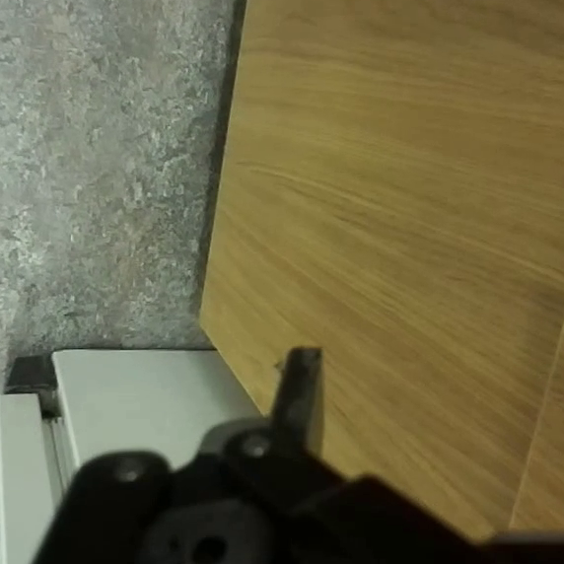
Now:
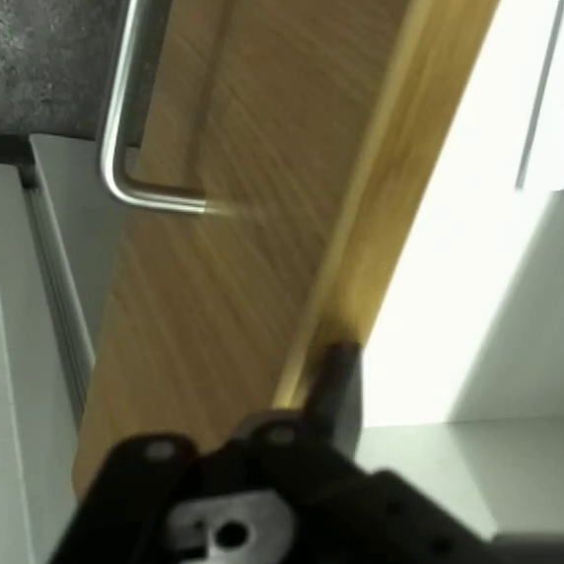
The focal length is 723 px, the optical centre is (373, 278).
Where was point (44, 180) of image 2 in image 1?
[67, 408]
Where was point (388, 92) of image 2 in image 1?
moved
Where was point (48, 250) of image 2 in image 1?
hidden
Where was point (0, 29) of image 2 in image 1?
[18, 247]
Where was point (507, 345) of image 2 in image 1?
out of view
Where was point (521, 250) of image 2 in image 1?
out of view
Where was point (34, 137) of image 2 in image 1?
[57, 355]
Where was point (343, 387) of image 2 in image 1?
on the gripper
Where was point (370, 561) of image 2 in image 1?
on the gripper
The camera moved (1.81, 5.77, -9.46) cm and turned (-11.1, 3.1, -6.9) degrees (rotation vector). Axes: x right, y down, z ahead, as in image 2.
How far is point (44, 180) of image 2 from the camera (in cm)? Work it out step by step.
Match in image 1: (67, 408)
Lens distortion: small
Corrected for the turn = (67, 408) rotated by (11.1, -3.1, 6.9) degrees = (18, 228)
Shift in y = 228 − 180 = 48 px
Pixels from centre = 228 − 278 = -50 px
Depth = (focal length × move down − pixels from centre × move ahead) / shift = (723 × 5.77 − (-50) × (-9.46)) / 48 = (4171.71 − 473) / 48 = 3698.71 / 48 = 77.1 cm
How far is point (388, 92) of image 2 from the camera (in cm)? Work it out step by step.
Match in image 1: it moved, so can't triangulate
Estimated depth ≈ 14.0 cm
